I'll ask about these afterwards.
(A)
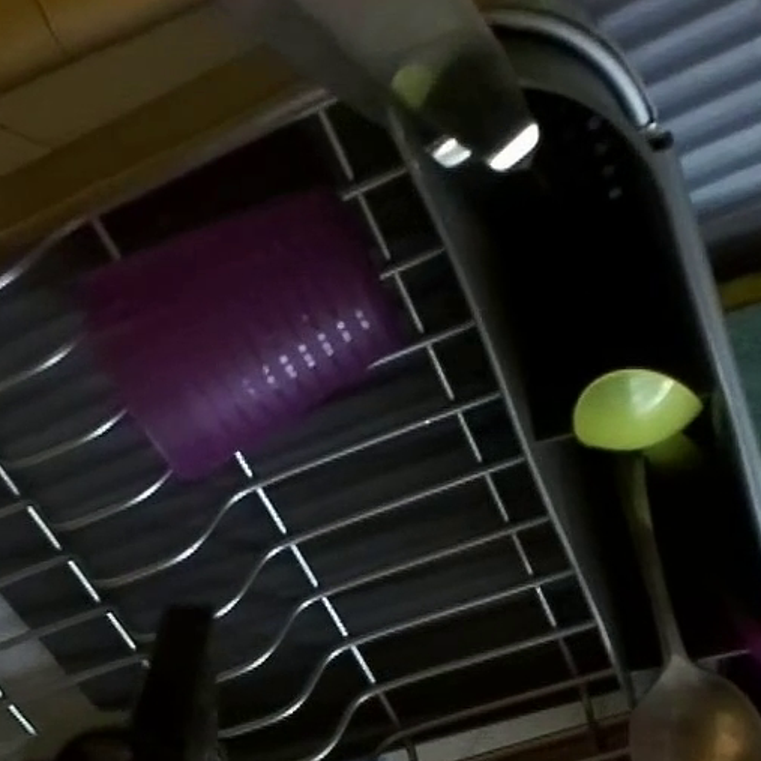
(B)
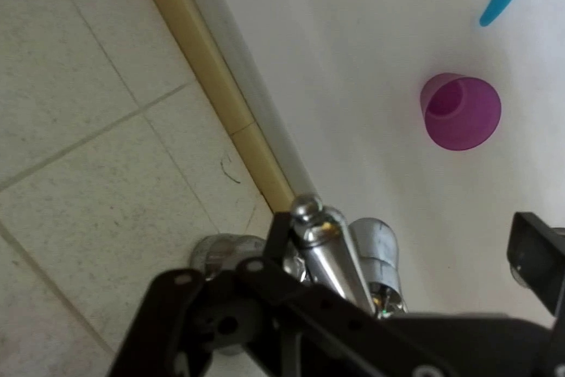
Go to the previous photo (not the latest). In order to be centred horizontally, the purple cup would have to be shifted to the right.
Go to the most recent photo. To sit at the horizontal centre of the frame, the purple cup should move left.
